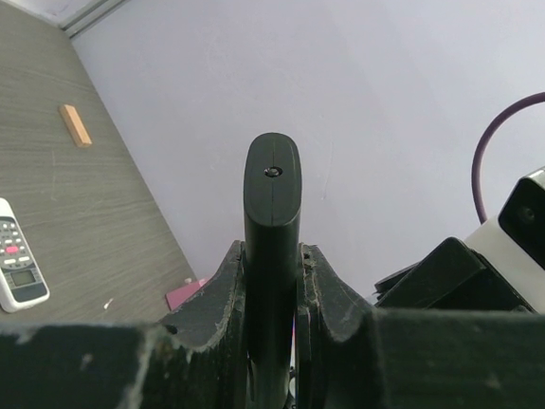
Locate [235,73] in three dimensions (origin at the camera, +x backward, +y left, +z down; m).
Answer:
(-0.850, 0.076, -0.272)

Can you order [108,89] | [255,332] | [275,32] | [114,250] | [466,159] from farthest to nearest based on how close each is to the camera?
[108,89]
[275,32]
[466,159]
[114,250]
[255,332]

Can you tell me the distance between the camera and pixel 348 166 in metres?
0.820

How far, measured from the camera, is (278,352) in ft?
0.392

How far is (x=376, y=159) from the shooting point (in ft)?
2.656

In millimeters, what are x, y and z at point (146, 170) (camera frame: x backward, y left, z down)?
(-893, 271, -74)

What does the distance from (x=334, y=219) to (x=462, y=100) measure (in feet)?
1.113

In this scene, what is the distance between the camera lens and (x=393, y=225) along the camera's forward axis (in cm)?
81.1

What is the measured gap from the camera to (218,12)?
0.848 metres

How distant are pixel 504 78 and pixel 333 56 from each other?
0.330m

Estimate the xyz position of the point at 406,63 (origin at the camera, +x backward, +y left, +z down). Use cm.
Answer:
(-78.7, -26.2, -27.6)

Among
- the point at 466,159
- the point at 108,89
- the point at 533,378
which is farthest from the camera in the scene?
the point at 108,89

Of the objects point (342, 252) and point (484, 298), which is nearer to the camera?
point (484, 298)

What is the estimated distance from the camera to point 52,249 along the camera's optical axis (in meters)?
0.538

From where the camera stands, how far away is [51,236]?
54.6 cm

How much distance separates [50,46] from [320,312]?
2.912 ft

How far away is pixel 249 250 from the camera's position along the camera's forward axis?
99 millimetres

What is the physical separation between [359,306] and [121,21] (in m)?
0.967

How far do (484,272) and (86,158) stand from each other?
26.55 inches

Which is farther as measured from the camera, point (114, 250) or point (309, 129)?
point (309, 129)

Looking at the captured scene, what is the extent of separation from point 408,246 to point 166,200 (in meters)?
0.512

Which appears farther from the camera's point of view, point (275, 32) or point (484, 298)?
point (275, 32)

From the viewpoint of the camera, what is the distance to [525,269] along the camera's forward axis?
0.196 metres
